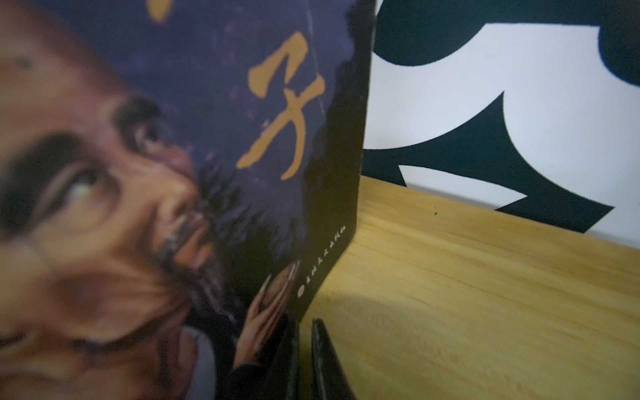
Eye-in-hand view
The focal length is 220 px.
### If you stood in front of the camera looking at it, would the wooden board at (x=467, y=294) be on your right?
no

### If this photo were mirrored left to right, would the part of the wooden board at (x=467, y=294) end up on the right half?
no

